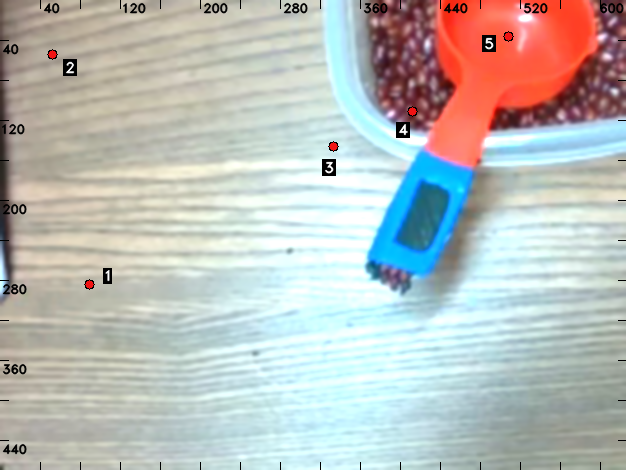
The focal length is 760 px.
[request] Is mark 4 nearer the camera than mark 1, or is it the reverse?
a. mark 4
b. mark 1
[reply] a
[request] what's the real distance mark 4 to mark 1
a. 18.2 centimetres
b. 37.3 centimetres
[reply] a
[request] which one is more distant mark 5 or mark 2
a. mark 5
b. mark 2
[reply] b
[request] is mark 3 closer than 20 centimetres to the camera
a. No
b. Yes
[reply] a
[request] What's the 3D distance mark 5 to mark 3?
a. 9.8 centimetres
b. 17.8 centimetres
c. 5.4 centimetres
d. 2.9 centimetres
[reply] a
